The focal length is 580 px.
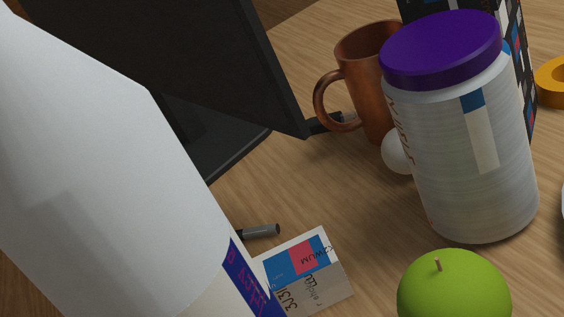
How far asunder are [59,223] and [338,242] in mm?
294

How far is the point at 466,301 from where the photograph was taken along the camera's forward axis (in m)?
0.319

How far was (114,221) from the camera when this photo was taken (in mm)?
222

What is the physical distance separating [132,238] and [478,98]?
21.8 centimetres

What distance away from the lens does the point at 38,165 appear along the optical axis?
208 mm

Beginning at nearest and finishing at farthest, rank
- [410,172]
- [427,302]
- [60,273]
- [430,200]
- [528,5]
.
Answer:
[60,273], [427,302], [430,200], [410,172], [528,5]

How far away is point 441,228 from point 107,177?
0.908 feet

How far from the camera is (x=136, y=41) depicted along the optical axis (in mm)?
563

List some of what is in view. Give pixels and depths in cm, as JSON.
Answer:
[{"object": "monitor", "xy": [188, 67], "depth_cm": 50.6}, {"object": "jar", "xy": [461, 124], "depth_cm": 35.0}, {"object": "battery", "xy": [258, 231], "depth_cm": 51.2}]

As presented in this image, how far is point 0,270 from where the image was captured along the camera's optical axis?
6.476ft

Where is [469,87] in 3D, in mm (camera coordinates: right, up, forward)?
(110, 41, 339)

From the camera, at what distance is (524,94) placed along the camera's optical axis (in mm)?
462

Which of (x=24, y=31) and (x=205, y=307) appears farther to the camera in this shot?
(x=205, y=307)

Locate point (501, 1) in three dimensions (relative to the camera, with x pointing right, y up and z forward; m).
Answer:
(0.153, 0.109, 0.404)

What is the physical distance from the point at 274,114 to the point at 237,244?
17.1cm

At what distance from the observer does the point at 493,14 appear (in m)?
0.399

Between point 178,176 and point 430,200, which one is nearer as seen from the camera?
point 178,176

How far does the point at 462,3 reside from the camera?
403 millimetres
